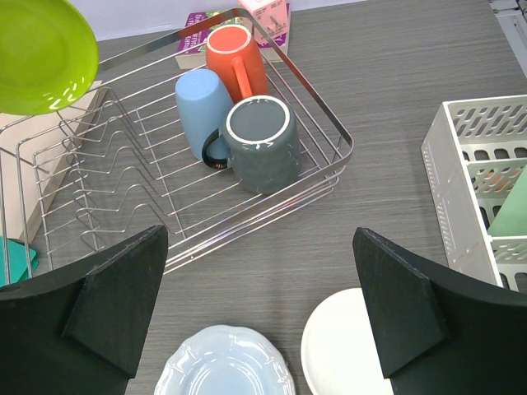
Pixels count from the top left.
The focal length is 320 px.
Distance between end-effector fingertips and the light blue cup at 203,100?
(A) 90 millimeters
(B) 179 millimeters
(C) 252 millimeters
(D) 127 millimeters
(C) 252 millimeters

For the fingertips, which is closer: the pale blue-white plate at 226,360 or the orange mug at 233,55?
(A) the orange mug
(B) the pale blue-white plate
(B) the pale blue-white plate

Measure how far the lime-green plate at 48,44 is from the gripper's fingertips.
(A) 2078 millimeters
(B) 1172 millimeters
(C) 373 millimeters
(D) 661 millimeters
(C) 373 millimeters

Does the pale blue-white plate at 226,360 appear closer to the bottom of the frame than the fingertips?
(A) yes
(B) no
(A) yes

